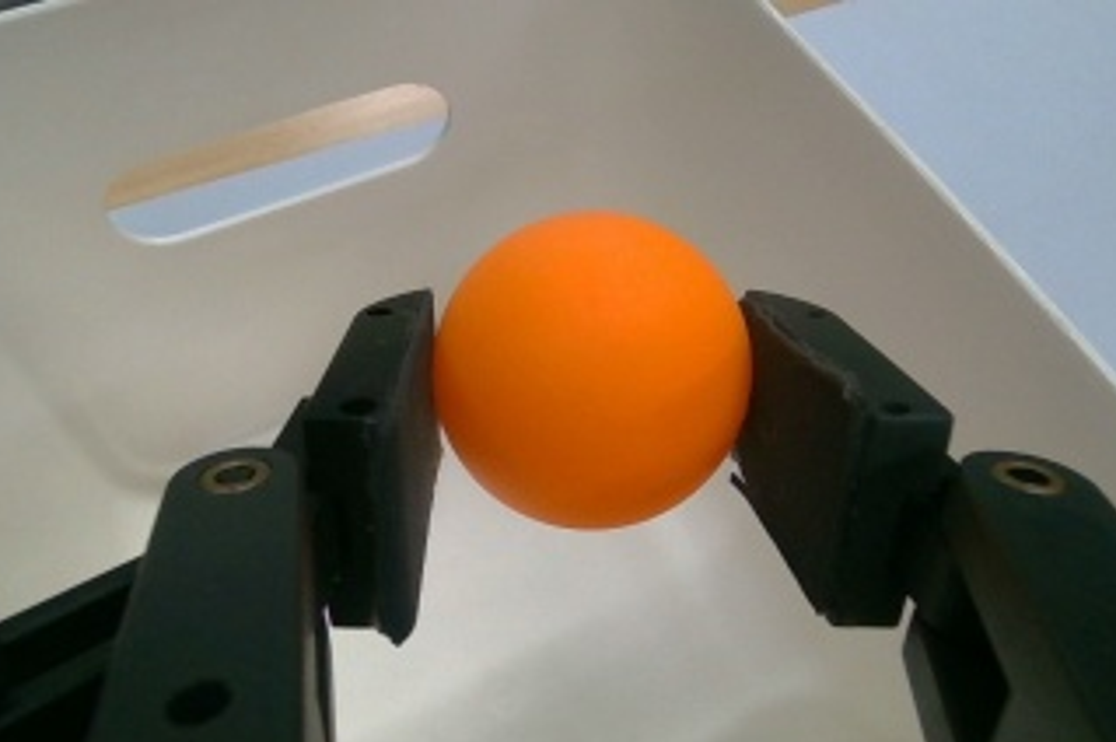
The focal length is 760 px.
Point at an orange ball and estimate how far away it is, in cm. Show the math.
Position in the image: (592, 341)
Endpoints: (435, 369), (750, 369)
Size in pixels = 750 − 435 = 315 px
True size ≈ 4.4 cm
Depth = focal length × true size ÷ size in pixels = 760 × 4.4 ÷ 315 = 10.6 cm
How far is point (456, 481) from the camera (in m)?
0.25
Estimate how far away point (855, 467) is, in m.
0.08
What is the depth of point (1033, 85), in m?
0.35
